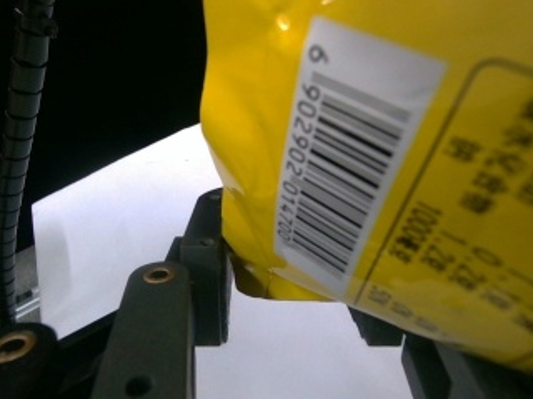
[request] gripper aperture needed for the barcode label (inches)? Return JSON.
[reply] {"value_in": 0.7}
